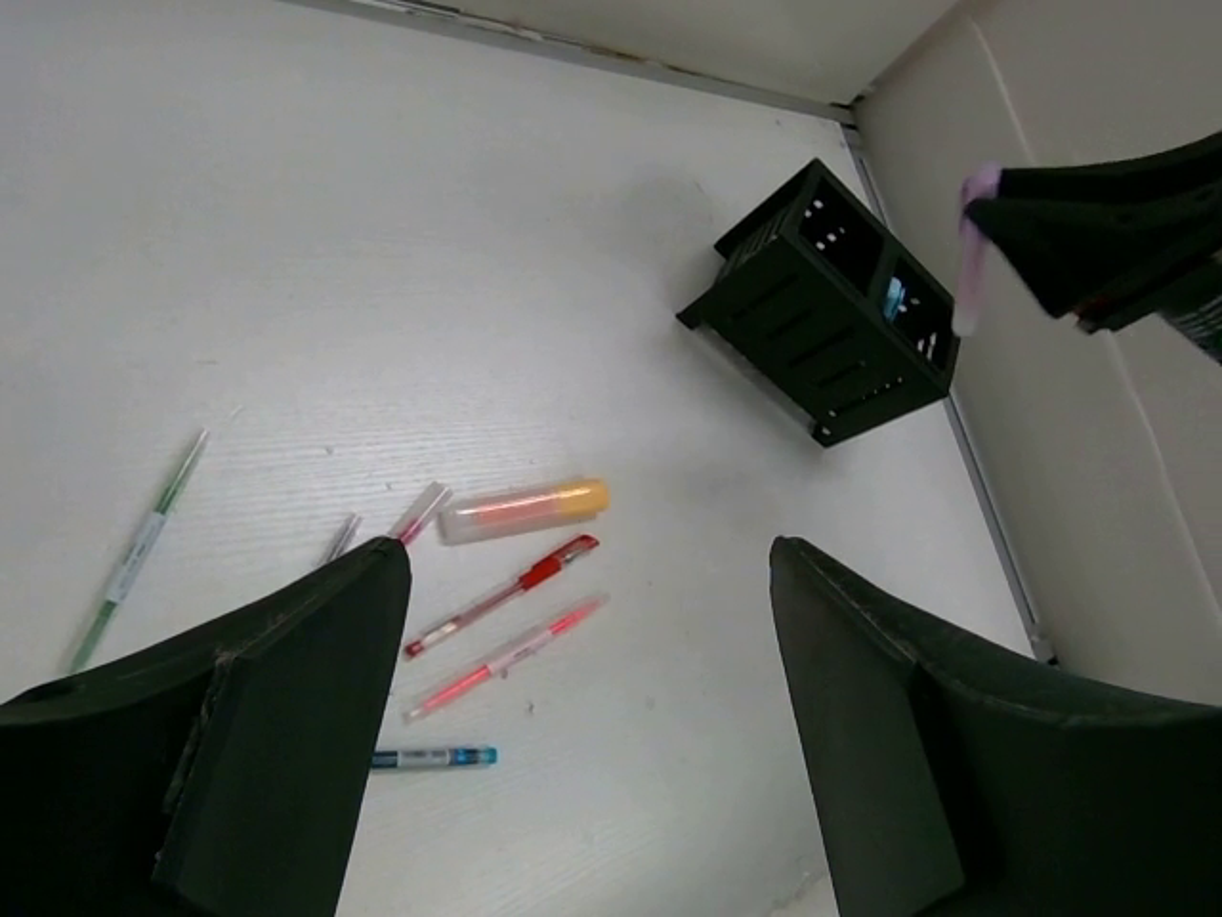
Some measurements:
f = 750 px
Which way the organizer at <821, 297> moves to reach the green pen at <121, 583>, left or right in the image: left.
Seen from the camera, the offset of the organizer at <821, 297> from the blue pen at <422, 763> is 26.1cm to the right, 29.2cm up and 14.0cm forward.
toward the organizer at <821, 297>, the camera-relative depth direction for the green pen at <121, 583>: farther
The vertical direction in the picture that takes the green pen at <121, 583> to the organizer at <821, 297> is up.
